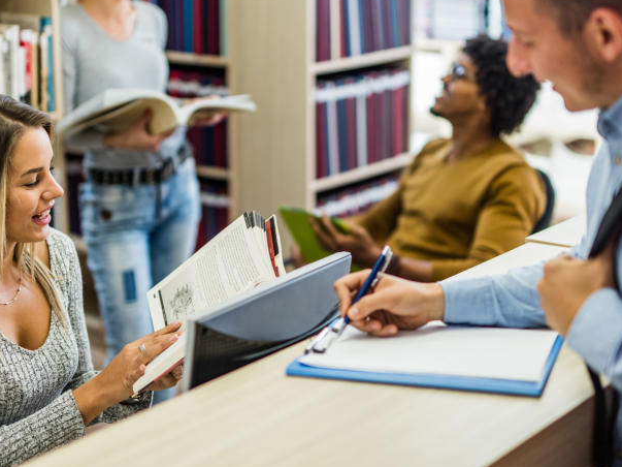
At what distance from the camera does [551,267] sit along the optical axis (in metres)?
1.14

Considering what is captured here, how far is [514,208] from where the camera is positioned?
8.69 ft

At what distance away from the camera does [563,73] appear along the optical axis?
109 centimetres

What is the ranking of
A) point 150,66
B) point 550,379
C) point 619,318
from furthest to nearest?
point 150,66 → point 550,379 → point 619,318

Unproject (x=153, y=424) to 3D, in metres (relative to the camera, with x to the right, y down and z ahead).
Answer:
(-0.18, 0.22, 1.17)

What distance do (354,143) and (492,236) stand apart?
1.53 m

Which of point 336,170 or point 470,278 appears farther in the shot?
point 336,170

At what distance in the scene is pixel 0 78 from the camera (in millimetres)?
2868

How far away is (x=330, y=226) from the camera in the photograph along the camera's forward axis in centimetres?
275

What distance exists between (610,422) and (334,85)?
2.83 metres

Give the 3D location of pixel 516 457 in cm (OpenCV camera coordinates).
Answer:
(22, 24, 112)

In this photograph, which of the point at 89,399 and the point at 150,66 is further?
the point at 150,66

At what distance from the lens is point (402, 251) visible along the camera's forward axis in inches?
114

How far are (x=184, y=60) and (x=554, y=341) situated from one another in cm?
296

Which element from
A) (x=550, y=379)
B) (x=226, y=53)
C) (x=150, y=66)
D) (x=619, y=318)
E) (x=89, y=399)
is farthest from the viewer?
(x=226, y=53)

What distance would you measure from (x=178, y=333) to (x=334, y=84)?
2.54 metres

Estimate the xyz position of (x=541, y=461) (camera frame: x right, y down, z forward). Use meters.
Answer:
(0.26, 0.26, 1.17)

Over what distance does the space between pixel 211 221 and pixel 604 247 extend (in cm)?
317

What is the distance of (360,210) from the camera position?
4214mm

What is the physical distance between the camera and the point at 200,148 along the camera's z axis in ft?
13.7

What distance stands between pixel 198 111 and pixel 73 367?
1391 mm

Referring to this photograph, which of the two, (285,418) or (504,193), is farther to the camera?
(504,193)

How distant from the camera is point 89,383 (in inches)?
65.4
